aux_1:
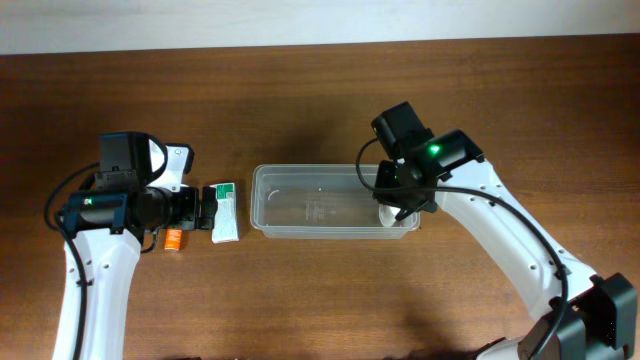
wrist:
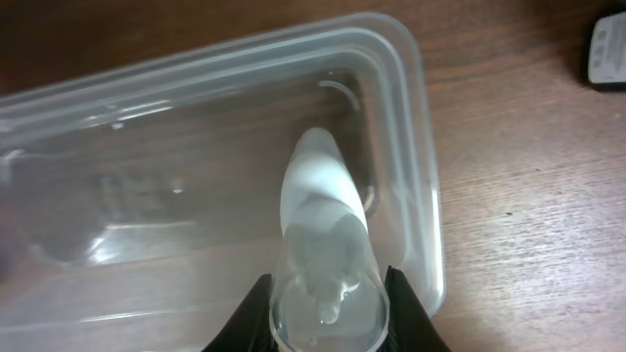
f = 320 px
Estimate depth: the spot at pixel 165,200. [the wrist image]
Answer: 24.6 centimetres
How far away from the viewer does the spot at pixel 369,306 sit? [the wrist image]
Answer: 7.8 centimetres
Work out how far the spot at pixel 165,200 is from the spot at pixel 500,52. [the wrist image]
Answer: 25.7 centimetres
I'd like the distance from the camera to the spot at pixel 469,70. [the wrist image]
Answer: 20.5 centimetres
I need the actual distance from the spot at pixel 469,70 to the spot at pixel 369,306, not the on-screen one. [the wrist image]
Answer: 18.4 centimetres
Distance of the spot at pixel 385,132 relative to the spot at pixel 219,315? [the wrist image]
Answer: 20.3 centimetres
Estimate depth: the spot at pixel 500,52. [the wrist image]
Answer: 20.0 centimetres
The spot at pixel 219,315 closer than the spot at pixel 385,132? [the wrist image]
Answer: Nope
